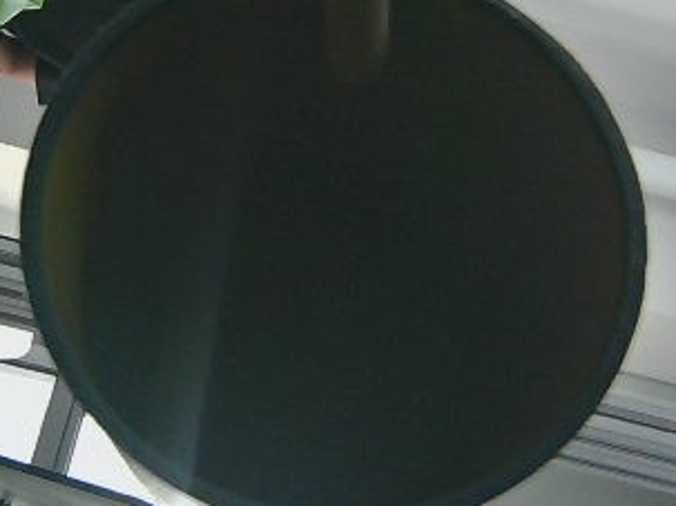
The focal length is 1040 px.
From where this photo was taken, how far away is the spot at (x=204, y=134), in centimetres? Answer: 17.2 centimetres
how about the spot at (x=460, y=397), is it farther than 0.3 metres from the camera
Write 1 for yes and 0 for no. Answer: 0
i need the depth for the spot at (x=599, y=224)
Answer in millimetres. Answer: 169 millimetres
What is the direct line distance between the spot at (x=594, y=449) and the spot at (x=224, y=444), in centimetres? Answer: 57.2 centimetres
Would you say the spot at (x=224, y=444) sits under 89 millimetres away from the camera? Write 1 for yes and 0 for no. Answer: 0
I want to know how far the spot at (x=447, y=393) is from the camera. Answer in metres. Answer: 0.182 metres
